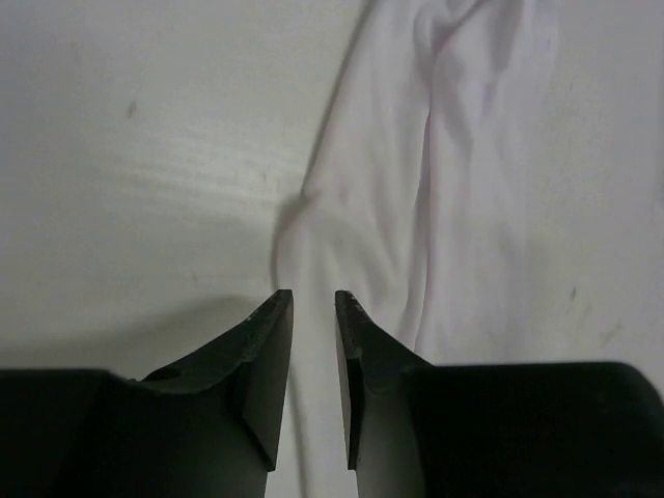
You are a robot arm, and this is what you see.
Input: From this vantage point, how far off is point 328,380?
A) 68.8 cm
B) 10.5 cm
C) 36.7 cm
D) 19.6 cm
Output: D) 19.6 cm
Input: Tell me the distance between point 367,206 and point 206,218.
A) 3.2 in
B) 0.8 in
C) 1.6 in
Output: A) 3.2 in
